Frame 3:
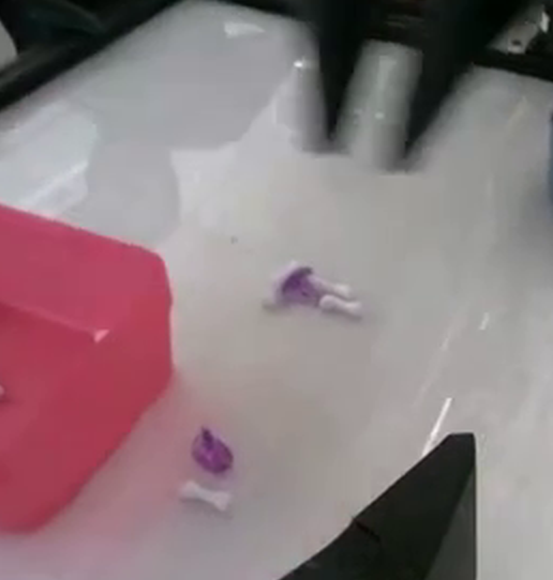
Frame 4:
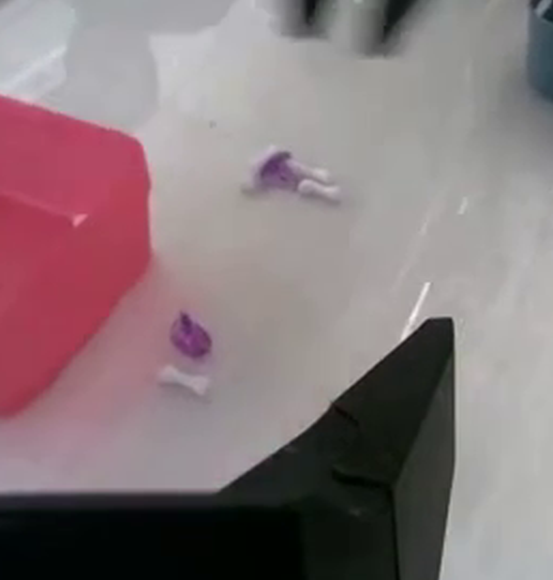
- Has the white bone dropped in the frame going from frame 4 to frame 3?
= yes
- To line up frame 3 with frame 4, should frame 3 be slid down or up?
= up
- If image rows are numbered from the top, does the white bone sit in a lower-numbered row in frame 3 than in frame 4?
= no
